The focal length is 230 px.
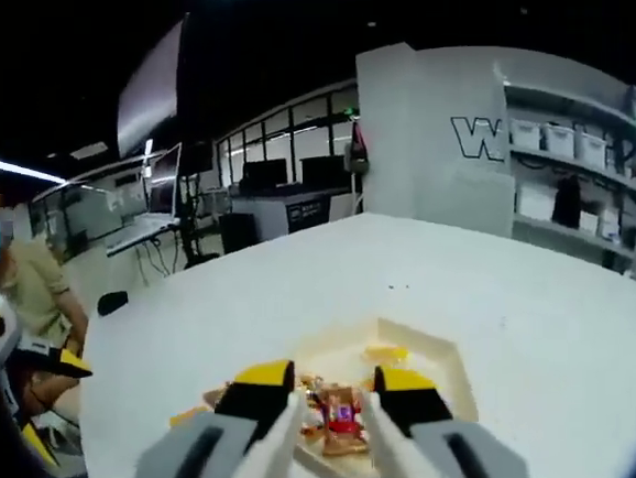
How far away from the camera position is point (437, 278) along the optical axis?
45.4 cm

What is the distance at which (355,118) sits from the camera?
3.058 m

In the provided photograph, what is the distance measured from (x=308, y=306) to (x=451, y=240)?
0.560 meters

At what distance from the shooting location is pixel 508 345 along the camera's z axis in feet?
0.743

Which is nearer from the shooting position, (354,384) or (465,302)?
(354,384)

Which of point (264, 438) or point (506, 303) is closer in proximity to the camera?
point (264, 438)

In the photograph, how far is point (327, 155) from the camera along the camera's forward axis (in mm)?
3577

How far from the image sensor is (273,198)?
223.3cm

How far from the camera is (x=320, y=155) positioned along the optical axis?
144.13 inches

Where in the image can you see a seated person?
(34, 290)

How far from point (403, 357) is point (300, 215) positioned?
209.4 centimetres

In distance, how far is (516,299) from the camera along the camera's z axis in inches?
12.94

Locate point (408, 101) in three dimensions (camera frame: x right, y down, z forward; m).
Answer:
(0.935, -1.490, 2.009)

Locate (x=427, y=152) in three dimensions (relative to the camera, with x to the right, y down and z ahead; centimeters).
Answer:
(116.3, -95.8, 216.7)

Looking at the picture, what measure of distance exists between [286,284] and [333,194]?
6.889 ft

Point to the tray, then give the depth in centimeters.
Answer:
(452, 367), 19.9 centimeters

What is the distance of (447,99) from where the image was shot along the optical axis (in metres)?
1.829

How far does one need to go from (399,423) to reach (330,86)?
3.652 metres

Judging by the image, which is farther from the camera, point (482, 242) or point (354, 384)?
point (482, 242)

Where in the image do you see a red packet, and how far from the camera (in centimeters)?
[341,412], 16.6 centimeters
